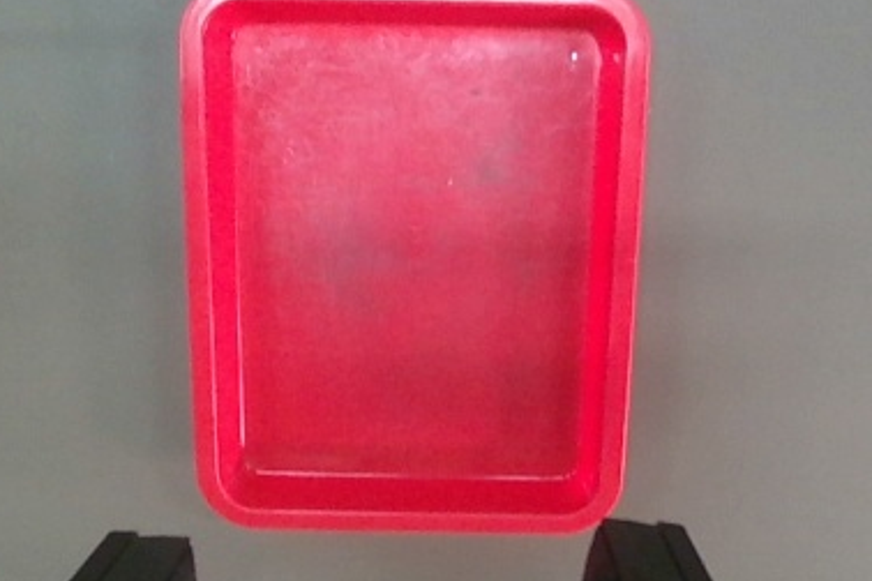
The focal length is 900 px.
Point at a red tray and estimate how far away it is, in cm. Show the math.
Pixel: (414, 153)
Opposite edges: (188, 251), (635, 260)
Apparent span = sqrt((635 - 188)^2 + (260 - 251)^2) = 447 px
Actual span ≈ 26.3 cm
Distance from the camera = focal length * actual span / apparent span = 900 * 26.3 / 447 = 53.0 cm
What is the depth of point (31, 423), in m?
0.576
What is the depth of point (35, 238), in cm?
55.2
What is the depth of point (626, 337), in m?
0.536
